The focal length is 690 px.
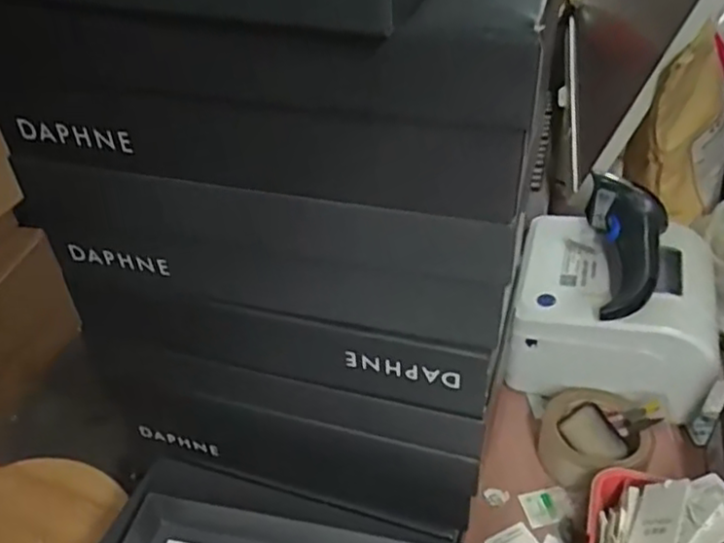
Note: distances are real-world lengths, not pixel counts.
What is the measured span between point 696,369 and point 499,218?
40.3 cm

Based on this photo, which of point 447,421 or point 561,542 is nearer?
point 447,421

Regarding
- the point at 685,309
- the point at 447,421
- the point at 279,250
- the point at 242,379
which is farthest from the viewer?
the point at 685,309

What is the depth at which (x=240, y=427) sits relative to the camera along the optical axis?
0.528 metres

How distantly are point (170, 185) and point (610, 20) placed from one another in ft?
3.476

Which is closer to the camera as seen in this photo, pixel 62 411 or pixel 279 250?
pixel 279 250

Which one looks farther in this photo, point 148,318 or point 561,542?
point 561,542

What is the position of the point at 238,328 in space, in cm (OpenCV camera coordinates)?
(-8.2, 3.8, 45.7)

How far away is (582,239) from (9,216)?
1.293 metres

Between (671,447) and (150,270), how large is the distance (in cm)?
52.5

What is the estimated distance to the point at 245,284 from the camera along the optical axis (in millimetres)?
426

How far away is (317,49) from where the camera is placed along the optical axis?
290 millimetres

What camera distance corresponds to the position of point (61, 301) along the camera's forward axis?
1.590m

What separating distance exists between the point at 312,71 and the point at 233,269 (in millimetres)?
157

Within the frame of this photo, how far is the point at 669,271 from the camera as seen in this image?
0.693 m

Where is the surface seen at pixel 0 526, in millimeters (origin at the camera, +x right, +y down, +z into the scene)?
(-386, 273, 733)

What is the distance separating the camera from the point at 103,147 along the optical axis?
38.2 cm

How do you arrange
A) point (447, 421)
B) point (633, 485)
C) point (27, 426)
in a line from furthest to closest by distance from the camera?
point (27, 426) → point (633, 485) → point (447, 421)

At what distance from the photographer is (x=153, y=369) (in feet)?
1.670

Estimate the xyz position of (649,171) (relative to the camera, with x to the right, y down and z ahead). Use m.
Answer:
(0.323, -0.112, 0.771)

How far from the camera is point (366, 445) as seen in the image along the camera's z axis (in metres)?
0.486

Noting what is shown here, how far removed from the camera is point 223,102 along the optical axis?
33.0 cm

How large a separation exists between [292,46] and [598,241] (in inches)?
20.85
